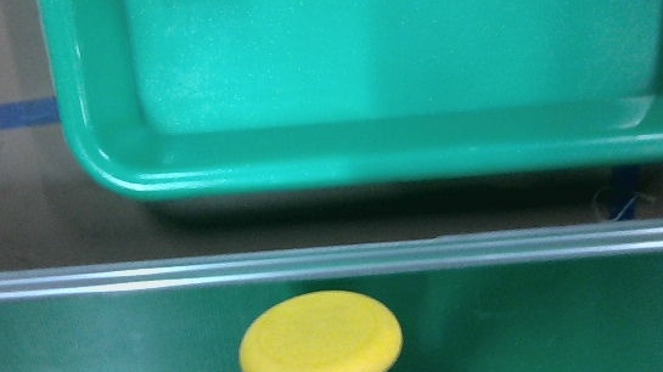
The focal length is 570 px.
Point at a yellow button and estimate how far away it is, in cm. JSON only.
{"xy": [319, 345], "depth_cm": 13.9}
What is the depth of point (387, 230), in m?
0.251
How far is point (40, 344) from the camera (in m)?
0.189
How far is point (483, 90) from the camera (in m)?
0.237
